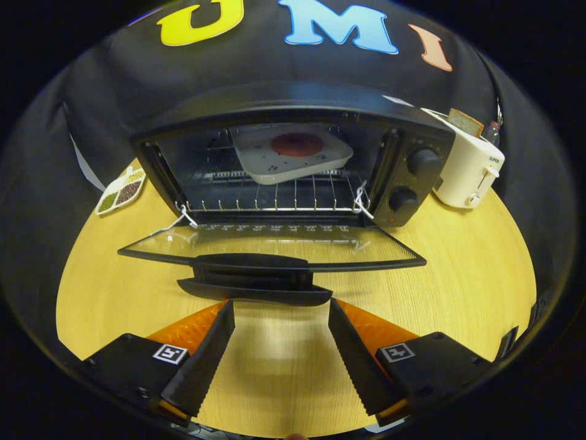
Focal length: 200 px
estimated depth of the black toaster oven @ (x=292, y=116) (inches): 4.4
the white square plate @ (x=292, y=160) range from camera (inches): 9.8
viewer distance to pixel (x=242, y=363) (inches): 5.5
